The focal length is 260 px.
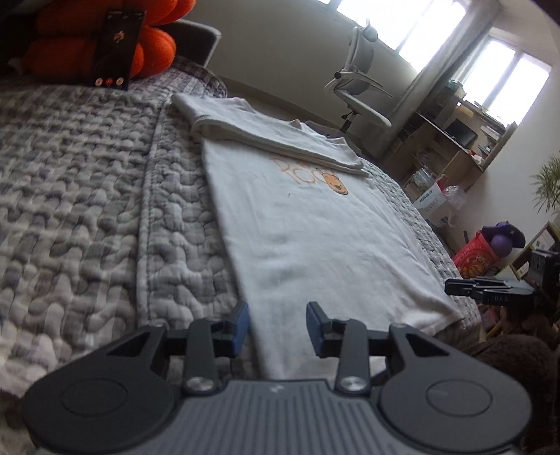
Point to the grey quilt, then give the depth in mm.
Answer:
[87, 210], 182 mm

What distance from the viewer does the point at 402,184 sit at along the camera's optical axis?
7.842 feet

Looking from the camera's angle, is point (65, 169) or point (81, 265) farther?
point (65, 169)

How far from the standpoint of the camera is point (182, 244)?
0.20 meters

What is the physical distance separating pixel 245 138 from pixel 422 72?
254.7 centimetres

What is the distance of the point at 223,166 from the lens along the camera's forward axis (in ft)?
0.88

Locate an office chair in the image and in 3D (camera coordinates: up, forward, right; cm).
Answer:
(360, 88), at (125.7, 172.5, 67.1)

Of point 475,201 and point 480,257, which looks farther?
point 475,201

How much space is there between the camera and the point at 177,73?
0.52m

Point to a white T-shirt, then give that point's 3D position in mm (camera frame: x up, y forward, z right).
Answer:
[315,238], at (8, 271, 41)

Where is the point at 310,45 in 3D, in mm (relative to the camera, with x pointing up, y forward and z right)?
(1716, 1739, 295)

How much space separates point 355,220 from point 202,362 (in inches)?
12.33

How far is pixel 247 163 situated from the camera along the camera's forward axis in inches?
11.84

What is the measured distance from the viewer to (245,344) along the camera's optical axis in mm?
165

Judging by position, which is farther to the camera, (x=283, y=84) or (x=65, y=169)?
(x=283, y=84)

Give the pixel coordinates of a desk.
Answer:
(452, 143)

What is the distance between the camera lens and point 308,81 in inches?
78.68

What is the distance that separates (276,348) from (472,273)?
1.87 m

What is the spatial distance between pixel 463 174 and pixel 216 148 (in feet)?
7.51

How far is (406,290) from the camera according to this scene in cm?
29.8

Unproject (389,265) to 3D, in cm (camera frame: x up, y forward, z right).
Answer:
(-2.4, 31.2, 14.5)
